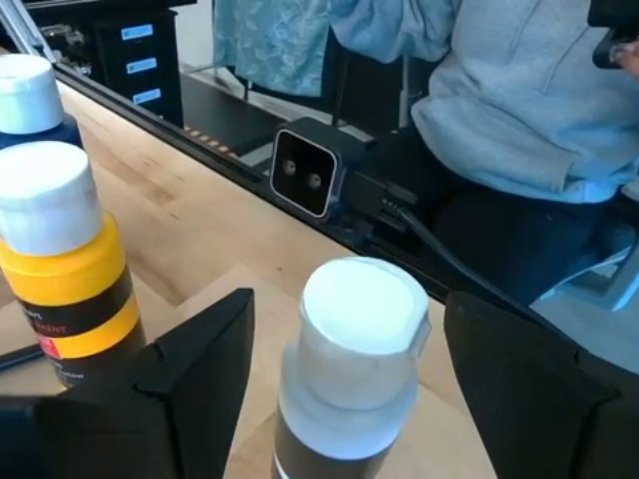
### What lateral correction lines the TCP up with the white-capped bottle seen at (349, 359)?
0.3 centimetres to the left

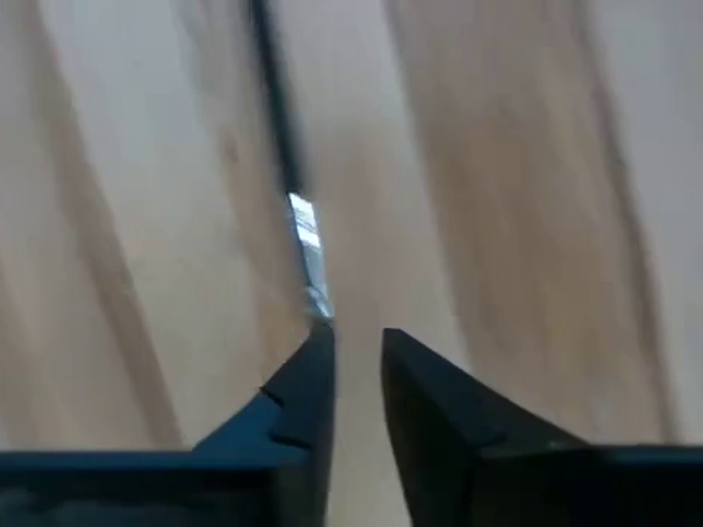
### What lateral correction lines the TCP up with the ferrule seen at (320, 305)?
1.0 centimetres to the left

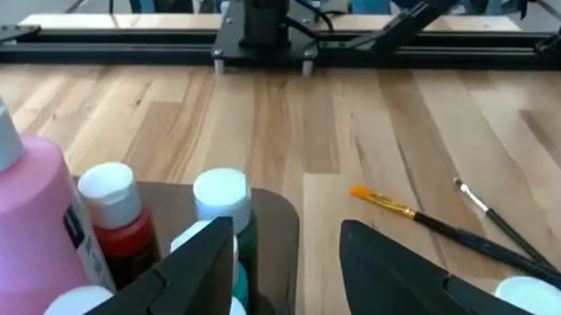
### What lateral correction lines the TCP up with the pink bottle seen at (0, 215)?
9.3 centimetres to the left

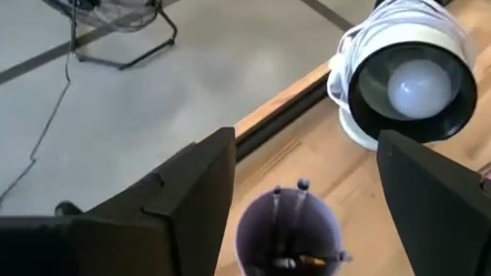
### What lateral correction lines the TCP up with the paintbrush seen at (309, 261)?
1.3 centimetres to the right

